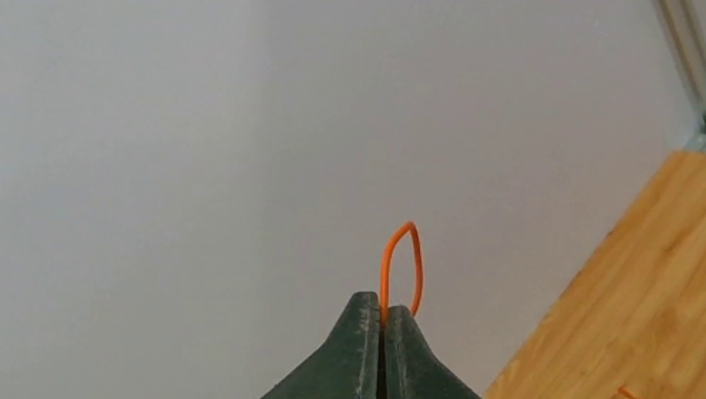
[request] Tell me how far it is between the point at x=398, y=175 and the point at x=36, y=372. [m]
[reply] The real-world distance between the point at x=398, y=175 and the point at x=36, y=372 is approximately 0.359 metres.
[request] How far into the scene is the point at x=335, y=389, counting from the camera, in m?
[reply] Relative to the camera, the point at x=335, y=389 sits at a depth of 0.089 metres.
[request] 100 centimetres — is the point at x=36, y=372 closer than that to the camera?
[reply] yep
